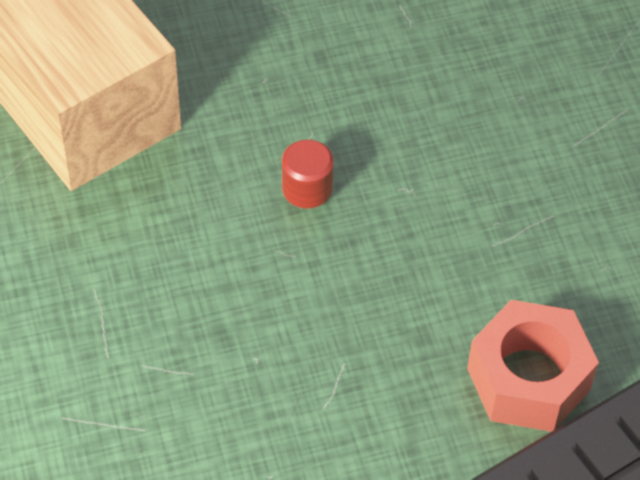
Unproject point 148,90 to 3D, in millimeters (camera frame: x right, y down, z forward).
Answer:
(-64, -56, 705)

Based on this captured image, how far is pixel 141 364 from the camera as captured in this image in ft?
2.233

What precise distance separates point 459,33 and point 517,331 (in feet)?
0.490

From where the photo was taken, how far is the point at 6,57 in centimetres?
70.1

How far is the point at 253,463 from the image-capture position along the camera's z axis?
660mm

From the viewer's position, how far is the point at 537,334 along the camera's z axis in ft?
2.219

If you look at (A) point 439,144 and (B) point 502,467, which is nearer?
(B) point 502,467

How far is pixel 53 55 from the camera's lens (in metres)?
0.694

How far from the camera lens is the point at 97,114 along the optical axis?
69.5cm

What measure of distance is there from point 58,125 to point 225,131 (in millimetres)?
76

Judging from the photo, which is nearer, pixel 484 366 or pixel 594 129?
pixel 484 366

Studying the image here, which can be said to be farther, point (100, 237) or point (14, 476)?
point (100, 237)

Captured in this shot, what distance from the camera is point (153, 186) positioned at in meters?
0.723

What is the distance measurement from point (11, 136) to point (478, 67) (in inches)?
7.34

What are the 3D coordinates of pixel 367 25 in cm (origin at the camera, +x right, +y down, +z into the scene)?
(1.9, -8.7, 76.8)

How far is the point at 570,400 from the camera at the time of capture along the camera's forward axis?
2.167 feet

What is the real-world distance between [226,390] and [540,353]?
0.375ft
